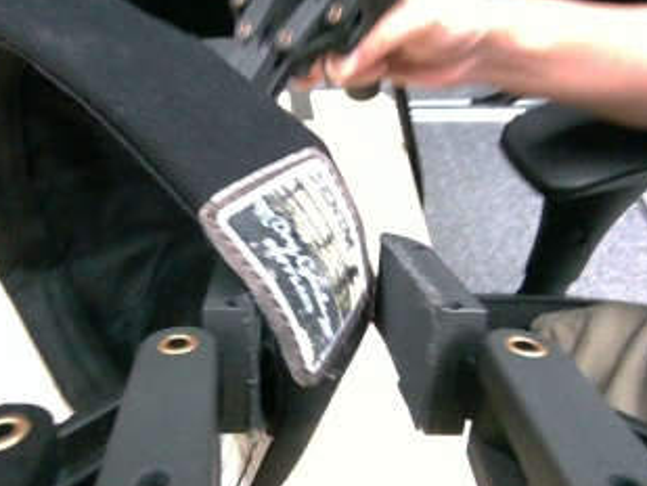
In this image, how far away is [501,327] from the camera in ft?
1.648

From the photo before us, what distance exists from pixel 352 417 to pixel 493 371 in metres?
0.216

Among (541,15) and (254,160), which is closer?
(254,160)

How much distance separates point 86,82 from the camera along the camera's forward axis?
74 mm

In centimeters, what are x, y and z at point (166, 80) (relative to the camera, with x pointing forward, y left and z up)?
(10.2, 3.6, 3.8)

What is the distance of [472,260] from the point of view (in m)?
1.152

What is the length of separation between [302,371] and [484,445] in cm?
3.2

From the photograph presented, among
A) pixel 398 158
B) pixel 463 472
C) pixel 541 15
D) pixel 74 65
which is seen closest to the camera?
pixel 74 65

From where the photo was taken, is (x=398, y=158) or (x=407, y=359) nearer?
(x=407, y=359)

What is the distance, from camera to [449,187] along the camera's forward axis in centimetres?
128.3

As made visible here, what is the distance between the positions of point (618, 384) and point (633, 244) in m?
1.021

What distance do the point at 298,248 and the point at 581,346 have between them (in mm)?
397

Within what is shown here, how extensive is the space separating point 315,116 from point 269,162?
0.331 m

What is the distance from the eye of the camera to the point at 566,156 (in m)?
0.383

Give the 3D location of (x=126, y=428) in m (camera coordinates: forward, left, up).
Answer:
(0.051, 0.023, -0.022)

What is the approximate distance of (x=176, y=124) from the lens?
88 millimetres

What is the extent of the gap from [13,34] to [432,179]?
1277 millimetres

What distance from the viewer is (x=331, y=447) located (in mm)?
258

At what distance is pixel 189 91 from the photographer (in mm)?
104

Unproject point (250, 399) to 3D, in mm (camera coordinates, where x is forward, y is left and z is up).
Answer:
(80, 13, -28)

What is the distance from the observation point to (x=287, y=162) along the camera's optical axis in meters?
0.090

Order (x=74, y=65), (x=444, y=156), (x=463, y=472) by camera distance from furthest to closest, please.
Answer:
(x=444, y=156), (x=463, y=472), (x=74, y=65)
